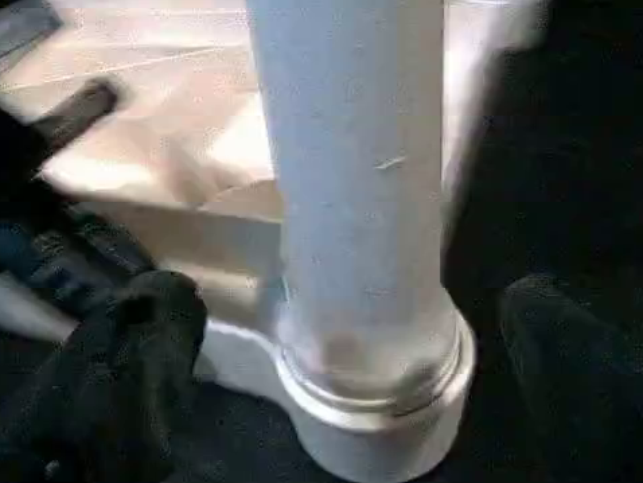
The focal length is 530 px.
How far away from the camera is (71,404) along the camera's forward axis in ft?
0.221

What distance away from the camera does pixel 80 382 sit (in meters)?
0.070

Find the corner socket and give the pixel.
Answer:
(385, 413)

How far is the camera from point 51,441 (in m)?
0.063

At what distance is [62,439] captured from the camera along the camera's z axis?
0.064 m

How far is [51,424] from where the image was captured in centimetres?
6.4
